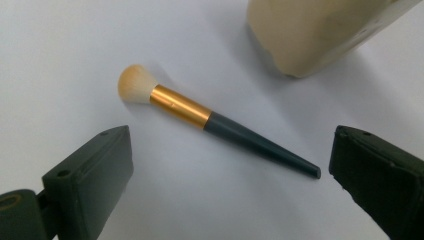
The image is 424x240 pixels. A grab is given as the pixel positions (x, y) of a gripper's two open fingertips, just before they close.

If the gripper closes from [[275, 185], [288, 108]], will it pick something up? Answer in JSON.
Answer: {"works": false, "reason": "slips"}

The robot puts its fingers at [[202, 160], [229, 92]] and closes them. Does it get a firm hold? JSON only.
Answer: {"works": true}

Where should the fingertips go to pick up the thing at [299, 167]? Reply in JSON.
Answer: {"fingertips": [[209, 150], [231, 107]]}

